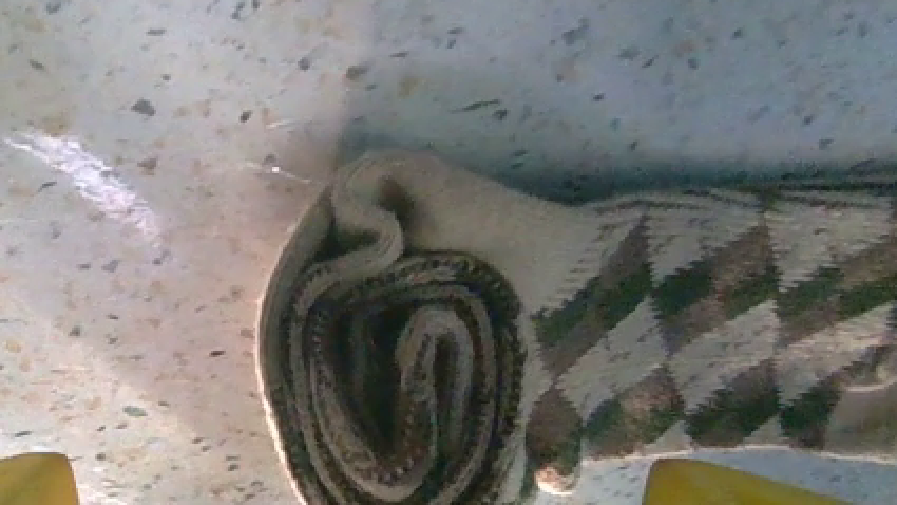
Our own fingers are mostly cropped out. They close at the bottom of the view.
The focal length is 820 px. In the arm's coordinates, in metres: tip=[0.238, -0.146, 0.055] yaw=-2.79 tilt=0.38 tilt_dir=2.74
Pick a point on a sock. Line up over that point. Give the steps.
Sock: pixel (399, 370)
Going straight down, the gripper lands at: (286, 269)
Gap right in the picture ≈ 0.014 m
Gap up in the picture ≈ -0.016 m
Picture right, in the arm's axes = (cos(yaw), sin(yaw)) = (cos(-2.79), sin(-2.79)) = (-0.939, -0.344)
Picture up, in the arm's axes = (-sin(yaw), cos(yaw)) = (0.344, -0.939)
Move = gap right * picture right + gap up * picture up = 0.014 * (-0.939, -0.344) + (-0.016) * (0.344, -0.939) = (-0.019, 0.010) m
Target = tip + move = (0.238, -0.146) + (-0.019, 0.010) = (0.219, -0.136) m
Length of the move = sqrt((-0.019)^2 + 0.010^2) = 0.021 m
Lined up already (within 0.02 m)? 0.021 >= 0.02, so no
